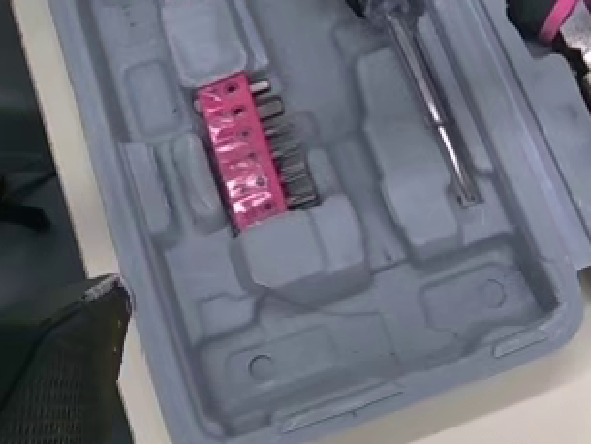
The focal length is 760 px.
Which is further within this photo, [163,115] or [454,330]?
[163,115]

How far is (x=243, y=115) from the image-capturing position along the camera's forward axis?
0.763 feet

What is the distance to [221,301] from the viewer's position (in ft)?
0.739

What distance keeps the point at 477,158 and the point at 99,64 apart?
0.124 metres

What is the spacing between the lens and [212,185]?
23.1 centimetres

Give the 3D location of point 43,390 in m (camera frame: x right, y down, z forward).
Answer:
(-0.024, 0.017, 0.075)

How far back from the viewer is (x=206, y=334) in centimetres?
22.4

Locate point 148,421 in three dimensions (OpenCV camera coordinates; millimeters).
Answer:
(-43, 59, 224)

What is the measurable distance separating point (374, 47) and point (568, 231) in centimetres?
8.3

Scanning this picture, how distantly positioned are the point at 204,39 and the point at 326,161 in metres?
0.054

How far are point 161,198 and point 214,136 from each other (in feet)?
0.081

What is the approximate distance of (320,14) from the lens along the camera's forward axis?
246 millimetres

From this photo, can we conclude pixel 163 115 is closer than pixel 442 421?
No

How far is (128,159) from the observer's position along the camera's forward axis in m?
0.237

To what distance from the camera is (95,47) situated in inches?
9.89

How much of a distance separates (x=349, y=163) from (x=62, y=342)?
160mm

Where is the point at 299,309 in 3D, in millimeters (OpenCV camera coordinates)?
(2, 26, 223)

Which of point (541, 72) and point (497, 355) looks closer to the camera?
point (497, 355)

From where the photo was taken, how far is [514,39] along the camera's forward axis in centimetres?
23.1

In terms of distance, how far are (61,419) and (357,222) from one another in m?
0.152

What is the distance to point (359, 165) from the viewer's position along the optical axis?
0.757 ft
